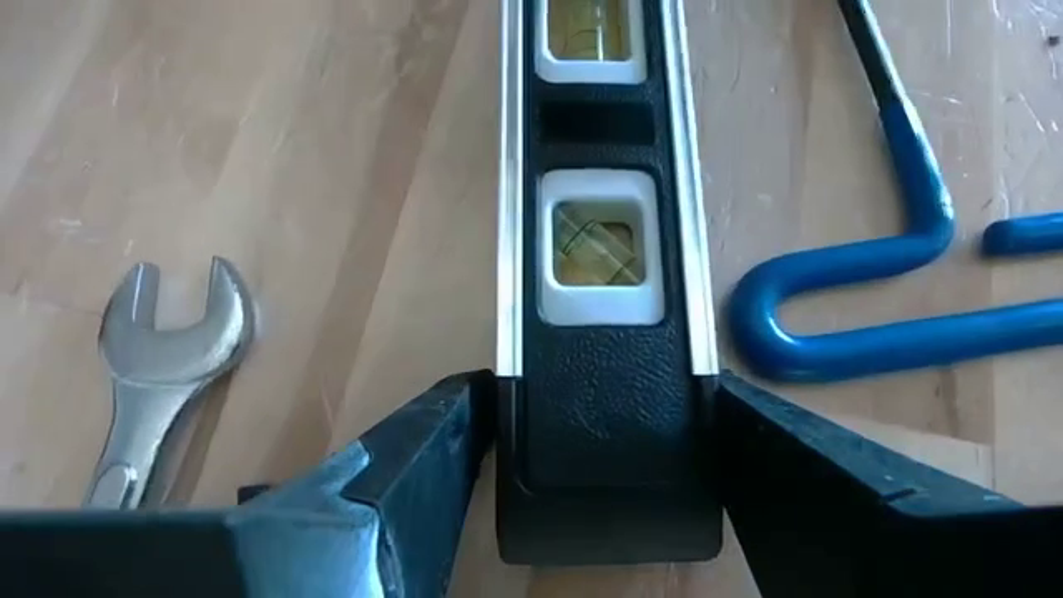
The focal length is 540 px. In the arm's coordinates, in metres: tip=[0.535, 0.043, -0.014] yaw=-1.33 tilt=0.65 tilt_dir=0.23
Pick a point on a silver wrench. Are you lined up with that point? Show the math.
Silver wrench: at (158, 359)
Spot straight below the gripper: (594, 392)
Error right in the image ≈ -0.084 m
Error up in the image ≈ 0.005 m
Image right, in the arm's axes = (cos(yaw), sin(yaw)) = (cos(-1.33), sin(-1.33)) = (0.238, -0.971)
Image up, in the arm's axes = (-sin(yaw), cos(yaw)) = (0.971, 0.238)
Move = error right × image right + error up × image up = -0.084 × (0.238, -0.971) + 0.005 × (0.971, 0.238) = (-0.015, 0.083) m
New position = tip + move = (0.535, 0.043) + (-0.015, 0.083) = (0.520, 0.126) m
Length of the move = √((-0.015)² + 0.083²) = 0.084 m
Lined up (within 0.02 m)? 0.084 ≥ 0.02, so no
